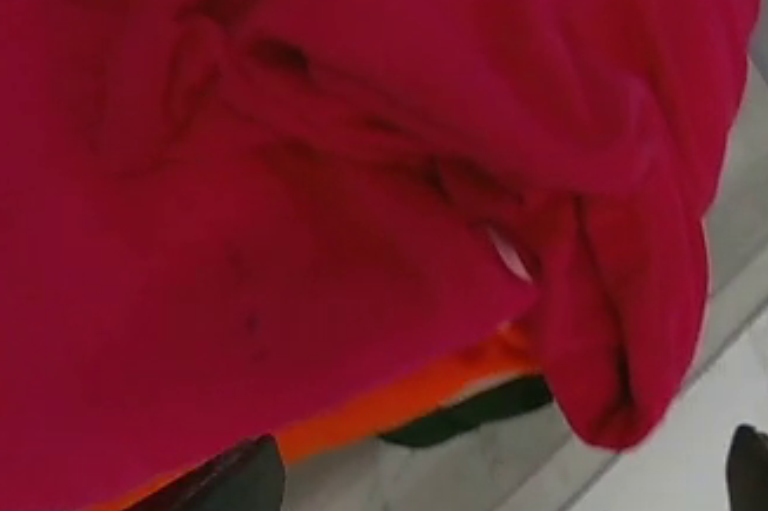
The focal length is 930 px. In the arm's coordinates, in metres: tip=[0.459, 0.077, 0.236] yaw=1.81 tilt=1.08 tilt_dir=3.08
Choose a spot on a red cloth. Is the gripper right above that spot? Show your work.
Red cloth: pixel (133, 163)
Going straight down, the gripper lands at: (218, 460)
Error right in the image: about -0.046 m
Error up in the image: about 0.074 m
Image right, in the arm's axes = (cos(yaw), sin(yaw)) = (cos(1.81), sin(1.81)) = (-0.237, 0.972)
Image up, in the arm's axes = (-sin(yaw), cos(yaw)) = (-0.972, -0.237)
Move = error right * image right + error up * image up = -0.046 * (-0.237, 0.972) + 0.074 * (-0.972, -0.237) = (-0.061, -0.062) m
Goal = tip + move = (0.459, 0.077) + (-0.061, -0.062) = (0.398, 0.015) m
Distance to move = sqrt((-0.061)^2 + (-0.062)^2) = 0.087 m
Lined up (within 0.02 m)? 0.087 >= 0.02, so no
